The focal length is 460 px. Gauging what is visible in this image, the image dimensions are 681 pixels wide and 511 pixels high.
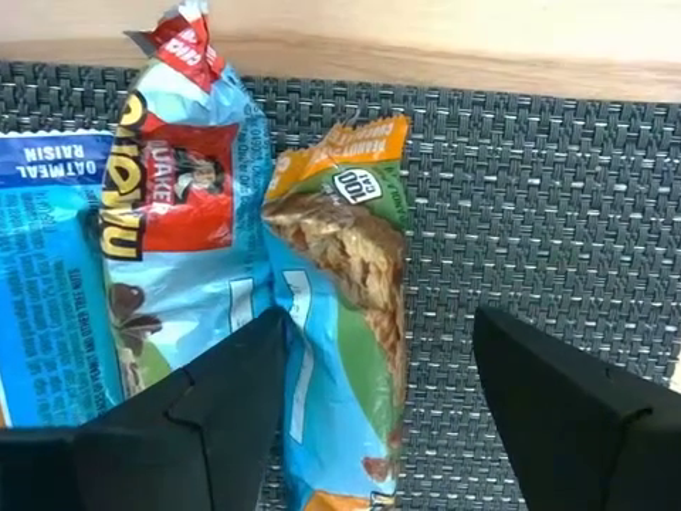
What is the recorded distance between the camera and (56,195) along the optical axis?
10.0cm

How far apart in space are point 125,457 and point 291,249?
5.9 cm

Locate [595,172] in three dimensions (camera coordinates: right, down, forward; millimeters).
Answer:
(62, -20, 110)

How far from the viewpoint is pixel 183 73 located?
0.273 feet

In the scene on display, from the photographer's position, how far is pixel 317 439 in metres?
0.106

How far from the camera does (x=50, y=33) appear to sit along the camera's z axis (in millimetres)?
106

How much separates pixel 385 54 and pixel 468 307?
0.066m

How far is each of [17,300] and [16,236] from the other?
0.013m

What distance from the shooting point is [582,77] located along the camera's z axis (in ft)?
0.342

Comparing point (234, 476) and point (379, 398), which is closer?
point (234, 476)

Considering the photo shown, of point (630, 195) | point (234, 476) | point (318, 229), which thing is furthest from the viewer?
point (630, 195)

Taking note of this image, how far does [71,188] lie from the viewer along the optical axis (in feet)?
0.336

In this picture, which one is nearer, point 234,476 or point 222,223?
point 234,476

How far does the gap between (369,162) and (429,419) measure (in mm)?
76

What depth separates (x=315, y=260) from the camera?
95mm

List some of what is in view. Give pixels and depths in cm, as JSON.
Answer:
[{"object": "orange-and-green bar", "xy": [342, 270], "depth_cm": 9.4}, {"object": "blue bar", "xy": [23, 270], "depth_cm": 9.6}, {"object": "red-and-blue bar", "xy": [179, 199], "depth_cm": 9.4}]

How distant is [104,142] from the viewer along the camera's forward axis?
10.7cm

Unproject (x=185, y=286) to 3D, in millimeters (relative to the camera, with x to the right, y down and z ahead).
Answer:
(-34, 7, 100)
